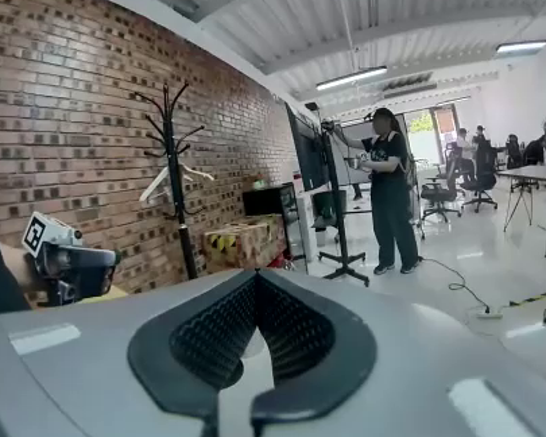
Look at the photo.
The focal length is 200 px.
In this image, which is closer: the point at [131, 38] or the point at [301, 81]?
The point at [131, 38]
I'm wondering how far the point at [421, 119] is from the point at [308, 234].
4.00 meters
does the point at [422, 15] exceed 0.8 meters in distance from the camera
Yes
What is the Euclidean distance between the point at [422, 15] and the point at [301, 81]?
2.43 meters
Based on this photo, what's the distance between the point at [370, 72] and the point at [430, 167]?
2.23 meters
